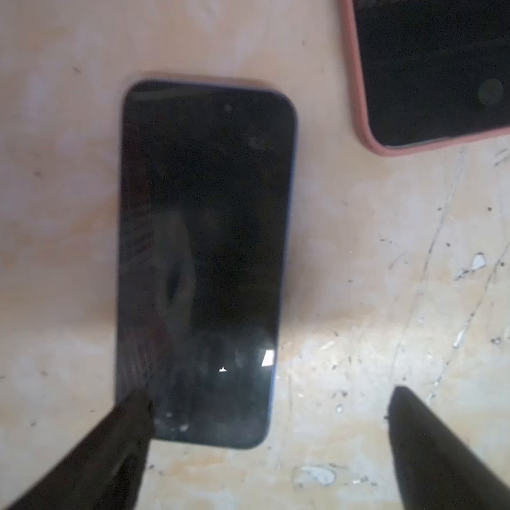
- the pink-cased phone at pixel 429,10 vertical alignment error from the tool axis, hand camera: 10 centimetres up.
- gripper lateral delta to the phone case at pixel 352,41: 3 centimetres right.
- lateral correction for the pink-cased phone: 6 centimetres right.
- the phone case at pixel 352,41 ahead of fingertips along the tool axis: 7 centimetres.
- Fingers up or down in cam image for the phone case at pixel 352,41: Up.
